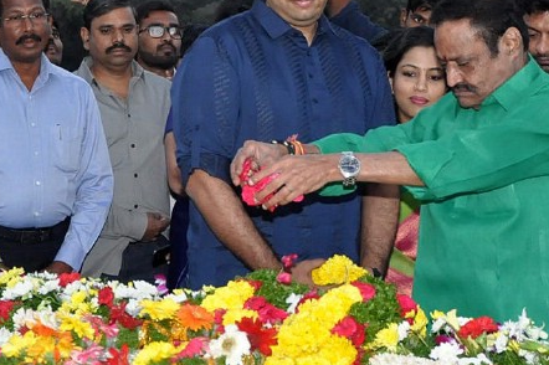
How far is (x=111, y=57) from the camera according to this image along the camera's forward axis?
8255 mm

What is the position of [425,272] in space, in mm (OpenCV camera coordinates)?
(578, 347, 5380)

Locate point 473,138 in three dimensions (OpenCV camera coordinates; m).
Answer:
(0.67, -0.15, 4.77)

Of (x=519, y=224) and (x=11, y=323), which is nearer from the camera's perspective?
(x=519, y=224)

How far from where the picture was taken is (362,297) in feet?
17.0

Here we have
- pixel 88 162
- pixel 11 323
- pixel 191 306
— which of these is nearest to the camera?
pixel 191 306

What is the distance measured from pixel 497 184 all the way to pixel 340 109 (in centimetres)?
90

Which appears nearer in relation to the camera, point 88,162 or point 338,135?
point 338,135

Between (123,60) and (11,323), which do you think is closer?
(11,323)

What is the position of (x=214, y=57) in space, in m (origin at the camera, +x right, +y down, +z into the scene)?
(-0.23, -0.48, 5.38)

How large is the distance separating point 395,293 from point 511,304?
45 cm

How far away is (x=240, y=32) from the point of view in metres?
5.47

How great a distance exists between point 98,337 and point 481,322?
1.42 metres

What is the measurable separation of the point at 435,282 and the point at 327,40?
1.06 metres

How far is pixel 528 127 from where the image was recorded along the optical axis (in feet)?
15.7

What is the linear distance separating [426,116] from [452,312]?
762mm

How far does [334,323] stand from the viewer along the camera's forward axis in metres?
5.12

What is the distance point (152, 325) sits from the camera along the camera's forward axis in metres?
5.31

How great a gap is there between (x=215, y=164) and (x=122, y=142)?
3028 millimetres

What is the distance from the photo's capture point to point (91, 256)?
25.3 ft

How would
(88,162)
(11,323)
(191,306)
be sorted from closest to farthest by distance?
(191,306)
(11,323)
(88,162)

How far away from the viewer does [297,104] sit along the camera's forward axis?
549 centimetres

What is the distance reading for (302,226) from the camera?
561 cm
